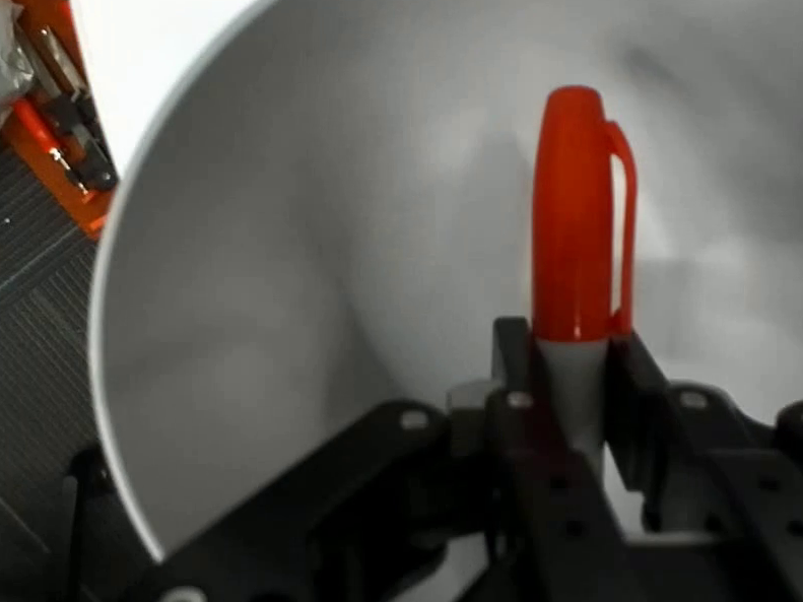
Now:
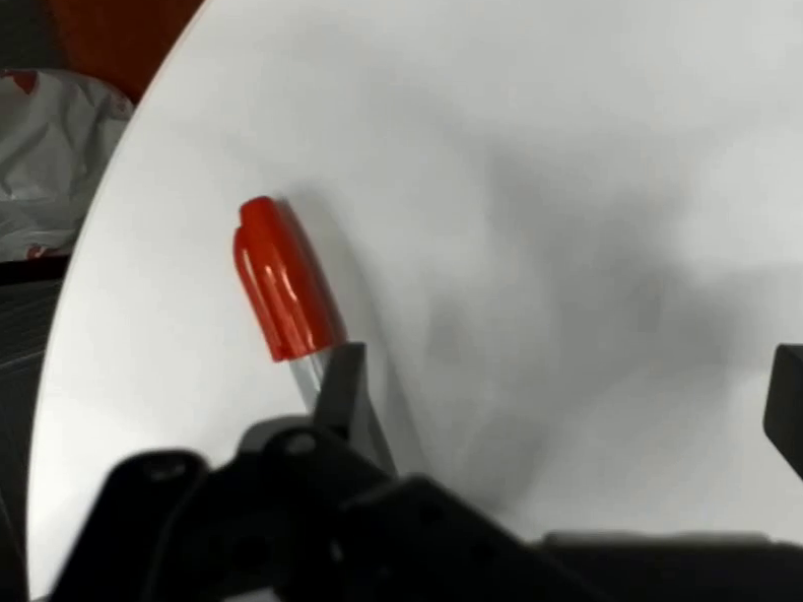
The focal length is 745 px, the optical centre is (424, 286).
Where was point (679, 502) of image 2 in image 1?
out of view
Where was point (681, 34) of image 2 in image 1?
out of view
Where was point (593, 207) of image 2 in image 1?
out of view
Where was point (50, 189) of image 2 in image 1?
out of view
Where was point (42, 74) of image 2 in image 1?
out of view
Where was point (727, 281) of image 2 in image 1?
out of view
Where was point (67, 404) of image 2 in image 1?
out of view
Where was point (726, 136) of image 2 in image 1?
out of view
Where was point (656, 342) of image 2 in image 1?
out of view
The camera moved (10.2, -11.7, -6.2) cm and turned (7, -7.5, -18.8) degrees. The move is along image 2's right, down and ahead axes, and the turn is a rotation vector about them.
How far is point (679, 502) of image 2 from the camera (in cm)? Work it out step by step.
In image 1: out of view, so can't triangulate
Estimated depth ≈ 21.9 cm
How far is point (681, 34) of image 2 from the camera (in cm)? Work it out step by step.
In image 1: out of view, so can't triangulate
Estimated depth ≈ 20.4 cm
